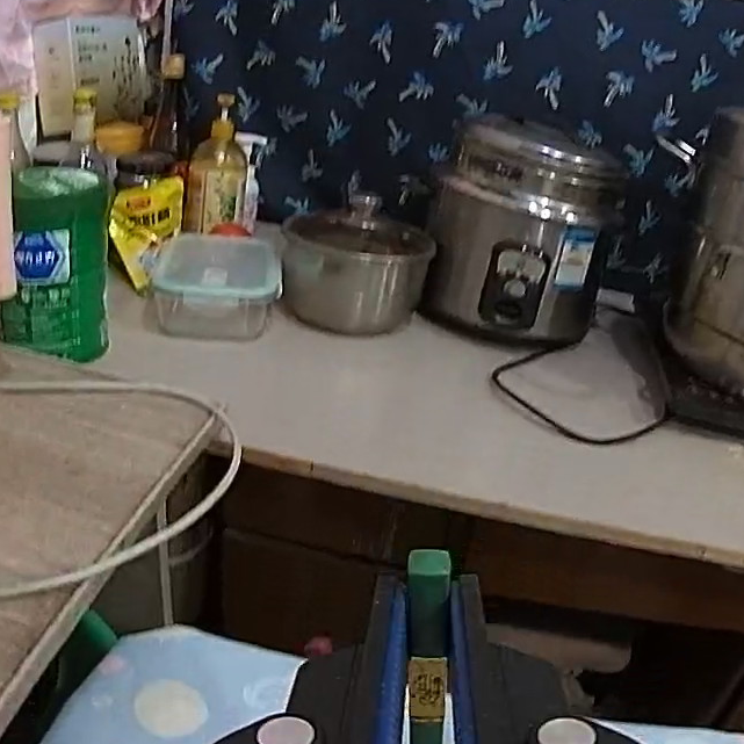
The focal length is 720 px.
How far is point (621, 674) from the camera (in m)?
1.16
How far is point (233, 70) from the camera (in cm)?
103.8
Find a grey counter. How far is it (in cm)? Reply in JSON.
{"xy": [484, 448], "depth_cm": 67.9}
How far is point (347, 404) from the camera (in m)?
0.70
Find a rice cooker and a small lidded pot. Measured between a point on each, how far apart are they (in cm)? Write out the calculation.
Rice cooker: at (525, 262), depth: about 82.1 cm
Small lidded pot: at (356, 268), depth: about 80.1 cm
Difference across the image: about 19.5 cm
Depth difference = 82.1 - 80.1 = 2.0 cm
Total distance = sqrt(difference across the image^2 + depth difference^2) = sqrt(19.5^2 + 2.0^2) = 19.6 cm
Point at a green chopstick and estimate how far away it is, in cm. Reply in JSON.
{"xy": [426, 703], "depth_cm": 12.0}
